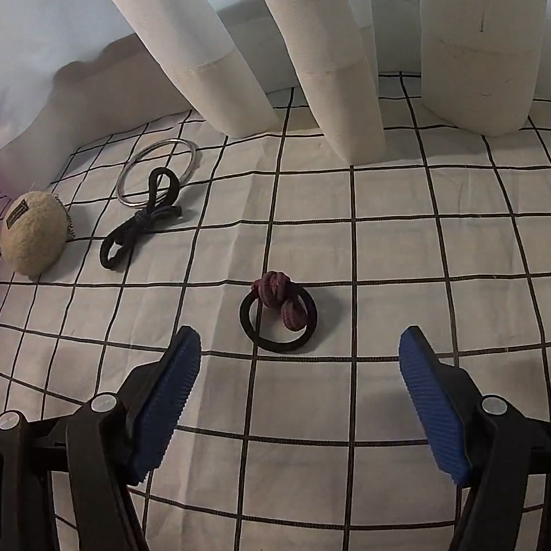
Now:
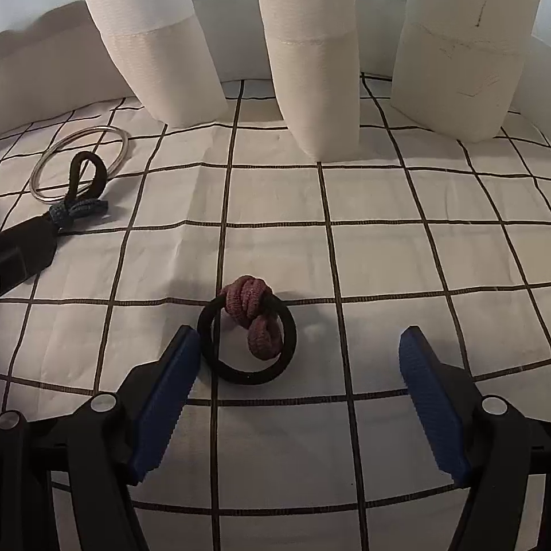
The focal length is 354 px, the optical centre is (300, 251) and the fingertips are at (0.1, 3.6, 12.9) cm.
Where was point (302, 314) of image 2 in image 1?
[325, 296]
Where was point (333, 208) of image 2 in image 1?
[359, 207]
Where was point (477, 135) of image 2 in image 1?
[500, 129]
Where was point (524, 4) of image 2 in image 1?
[527, 10]
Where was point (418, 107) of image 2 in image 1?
[443, 107]
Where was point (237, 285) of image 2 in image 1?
[265, 279]
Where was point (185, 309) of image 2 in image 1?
[240, 289]
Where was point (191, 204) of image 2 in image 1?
[246, 207]
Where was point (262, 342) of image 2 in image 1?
[291, 315]
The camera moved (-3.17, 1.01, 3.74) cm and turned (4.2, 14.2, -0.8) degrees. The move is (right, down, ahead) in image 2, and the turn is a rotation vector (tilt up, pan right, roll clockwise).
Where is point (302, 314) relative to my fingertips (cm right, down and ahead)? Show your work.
Same point in image 1: (325, 296)
Lens distortion: small
With the camera's turn undone = (325, 296) rotated by (-4.2, -14.2, 0.8) degrees = (235, 323)
Shift in x = 235 - 302 = -67 px
Pixels from centre = 235 - 300 = -65 px
Depth = (focal length · move right - pixels from centre · move ahead) / shift = (354 · (-3.17) - (-65) · 3.74) / (-67) = (-1122.18 - (-243.1)) / (-67) = -879.08 / (-67) = 13.1 cm
Right of the camera = (x - centre x) · depth / focal length = (302 - 300) · 13.1 / 354 = 0.1 cm
Down from the camera = (y - centre y) · depth / focal length = (314 - 251) · 13.1 / 354 = 2.3 cm
From the fingertips = (right, down, depth) - fingertips = (0.1, 2.3, 13.1) - (0.1, 3.6, 12.9) = (0.0, -1.3, 0.2) cm
Between the fingers? maybe
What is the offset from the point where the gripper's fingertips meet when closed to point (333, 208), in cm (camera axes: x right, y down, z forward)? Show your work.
Same point in image 1: (359, 207)
Lens distortion: small
With the camera's turn undone = (359, 207) rotated by (-4.2, -14.2, 0.8) degrees = (271, 234)
Shift in x = 271 - 333 = -62 px
Pixels from centre = 271 - 300 = -29 px
Depth = (focal length · move right - pixels from centre · move ahead) / shift = (354 · (-3.17) - (-29) · 3.74) / (-62) = (-1122.18 - (-108.46)) / (-62) = -1013.72 / (-62) = 16.4 cm
Right of the camera = (x - centre x) · depth / focal length = (333 - 300) · 16.4 / 354 = 1.5 cm
Down from the camera = (y - centre y) · depth / focal length = (208 - 251) · 16.4 / 354 = -2.0 cm
From the fingertips = (right, down, depth) - fingertips = (1.5, -2.0, 16.4) - (0.1, 3.6, 12.9) = (1.4, -5.6, 3.5) cm
Between the fingers? no
